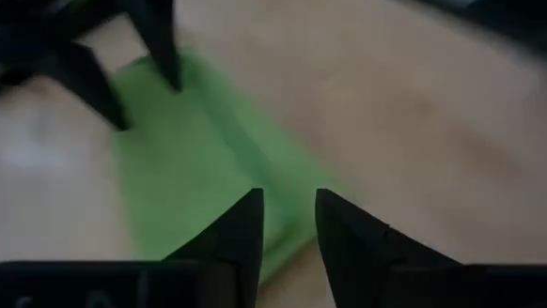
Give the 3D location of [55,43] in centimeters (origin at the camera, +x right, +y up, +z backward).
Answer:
(-13.3, 6.8, -18.2)

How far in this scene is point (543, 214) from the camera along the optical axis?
137 mm

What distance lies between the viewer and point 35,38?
172 millimetres

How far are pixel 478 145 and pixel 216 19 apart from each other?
275 millimetres

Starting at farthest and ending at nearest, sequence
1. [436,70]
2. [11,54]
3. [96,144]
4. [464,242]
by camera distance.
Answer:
[96,144], [436,70], [11,54], [464,242]

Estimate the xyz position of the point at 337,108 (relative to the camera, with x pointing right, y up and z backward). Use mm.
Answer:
(43, 31, -206)

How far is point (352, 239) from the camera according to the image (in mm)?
74

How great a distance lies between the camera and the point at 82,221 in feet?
0.707

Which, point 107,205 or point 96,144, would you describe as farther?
point 96,144

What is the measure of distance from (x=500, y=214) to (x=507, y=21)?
143 mm

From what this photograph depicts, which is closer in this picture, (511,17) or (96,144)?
(511,17)

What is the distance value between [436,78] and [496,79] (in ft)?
0.106

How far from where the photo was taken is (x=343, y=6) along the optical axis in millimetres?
272

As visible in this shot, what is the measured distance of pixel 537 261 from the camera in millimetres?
128

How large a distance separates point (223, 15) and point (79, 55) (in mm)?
172

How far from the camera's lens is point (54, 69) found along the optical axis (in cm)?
17.5

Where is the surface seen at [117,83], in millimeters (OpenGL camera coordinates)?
(-161, 73, -308)

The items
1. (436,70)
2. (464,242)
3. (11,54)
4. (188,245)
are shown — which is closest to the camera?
(188,245)

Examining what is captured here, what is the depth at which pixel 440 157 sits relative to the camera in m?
0.166

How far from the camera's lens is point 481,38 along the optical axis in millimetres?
204

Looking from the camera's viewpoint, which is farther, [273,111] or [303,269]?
[273,111]

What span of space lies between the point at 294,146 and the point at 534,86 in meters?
0.141

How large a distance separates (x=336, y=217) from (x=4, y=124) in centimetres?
40.7
